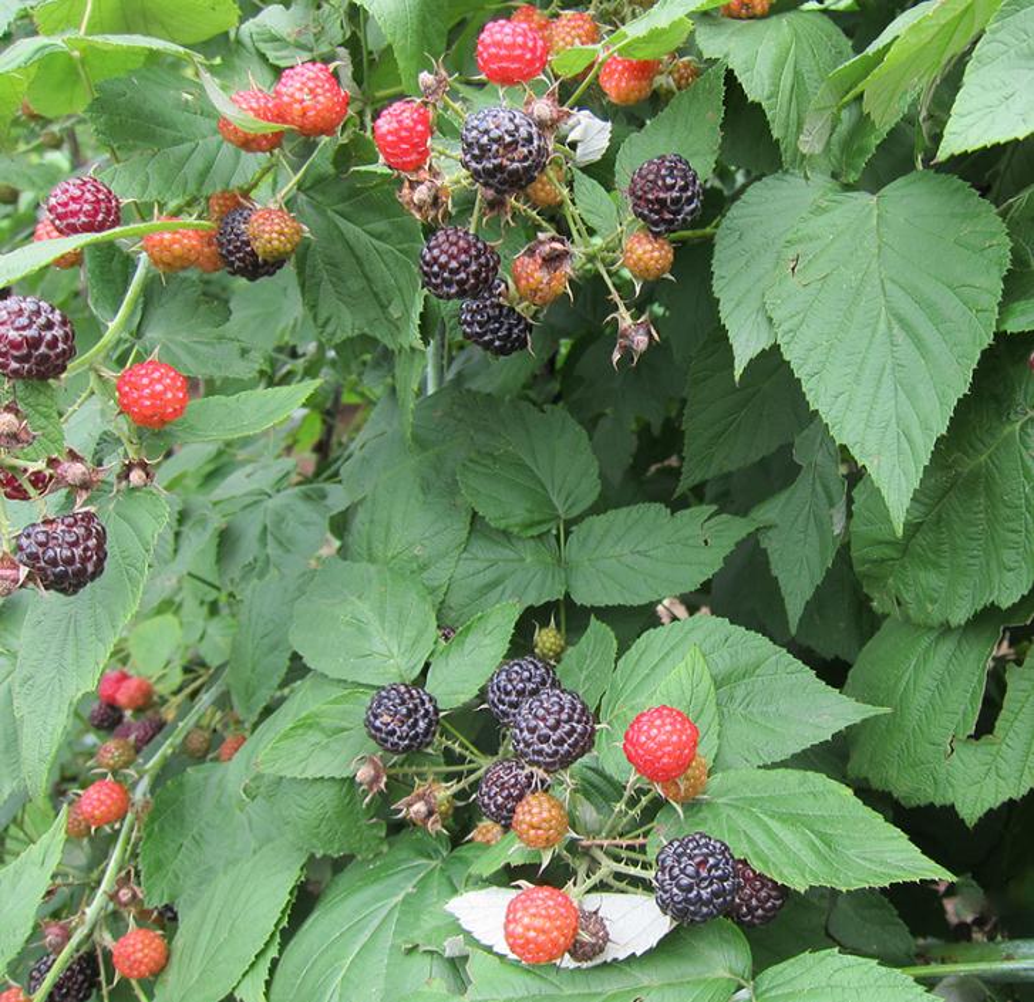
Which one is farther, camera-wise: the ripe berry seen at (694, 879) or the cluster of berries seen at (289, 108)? cluster of berries
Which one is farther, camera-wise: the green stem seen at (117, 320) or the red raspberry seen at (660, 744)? green stem
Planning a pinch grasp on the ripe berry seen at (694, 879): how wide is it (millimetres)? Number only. 13
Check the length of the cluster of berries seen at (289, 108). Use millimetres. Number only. 24
